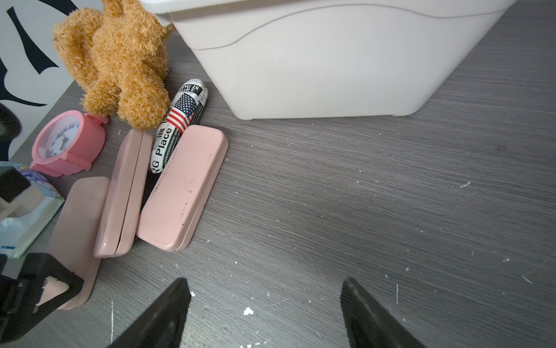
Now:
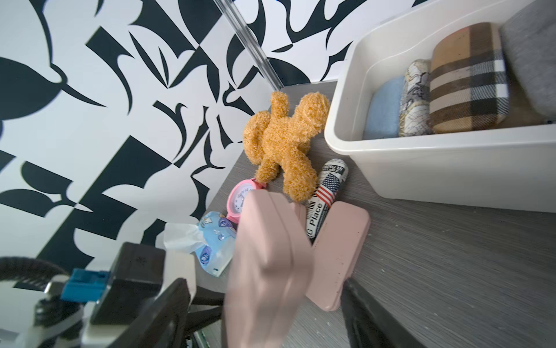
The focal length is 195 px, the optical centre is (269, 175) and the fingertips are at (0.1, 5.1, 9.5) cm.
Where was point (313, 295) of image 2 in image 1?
[152, 235]
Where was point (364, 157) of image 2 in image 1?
[195, 33]
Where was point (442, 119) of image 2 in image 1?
out of view
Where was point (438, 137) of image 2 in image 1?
out of view
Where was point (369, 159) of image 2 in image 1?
[204, 40]
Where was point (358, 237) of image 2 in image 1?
[210, 159]
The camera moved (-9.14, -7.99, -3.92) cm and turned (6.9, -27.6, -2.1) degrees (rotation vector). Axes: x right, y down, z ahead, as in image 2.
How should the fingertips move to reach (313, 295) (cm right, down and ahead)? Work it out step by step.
In image 1: (152, 235)
Lens distortion: small
Corrected for the turn = (152, 235) rotated by (-6.9, 27.6, 2.1) degrees = (253, 249)
Disparity in x = 253 − 313 = -60 px
Pixels from centre = 253 − 269 = -16 px
Depth = (focal length × move right − pixels from centre × move ahead) / disparity = (195 × (-9.14) − (-16) × (-3.92)) / (-60) = (-1782.3 − 62.72) / (-60) = -1845.02 / (-60) = 30.8 cm
Right of the camera ≈ 6.9 cm
Down from the camera ≈ 17.7 cm
From the fingertips = (right, down, depth) − fingertips = (6.9, 17.7, 30.8) − (0.1, 5.1, 9.5) = (6.8, 12.6, 21.3) cm
Between the fingers? no
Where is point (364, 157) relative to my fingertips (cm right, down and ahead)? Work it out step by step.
In image 1: (195, 33)
Lens distortion: small
Corrected for the turn = (195, 33) rotated by (-6.9, 27.6, 2.1) degrees = (298, 72)
Disparity in y = 72 − 157 = -85 px
Pixels from centre = 72 − 175 = -103 px
Depth = (focal length × move down − pixels from centre × move ahead) / disparity = (195 × (-7.99) − (-103) × (-3.92)) / (-85) = (-1558.05 − 403.76) / (-85) = -1961.81 / (-85) = 23.1 cm
Right of the camera = (x − centre x) × depth / focal length = (364 − 269) × 23.1 / 195 = 11.3 cm
Down from the camera = (y − centre y) × depth / focal length = (157 − 175) × 23.1 / 195 = -2.1 cm
From the fingertips = (right, down, depth) − fingertips = (11.3, -2.1, 23.1) − (0.1, 5.1, 9.5) = (11.2, -7.2, 13.6) cm
Between the fingers? no
